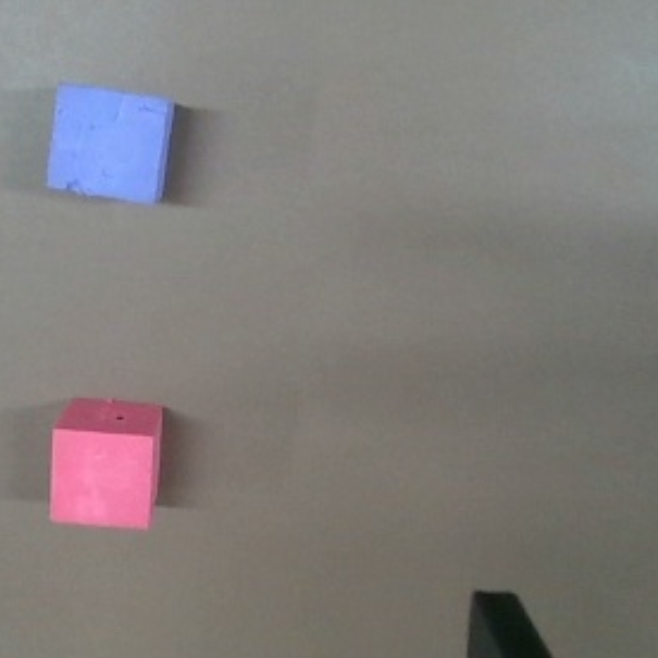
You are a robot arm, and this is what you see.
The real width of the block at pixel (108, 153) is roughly 6.2 cm.
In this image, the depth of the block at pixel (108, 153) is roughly 51.4 cm.
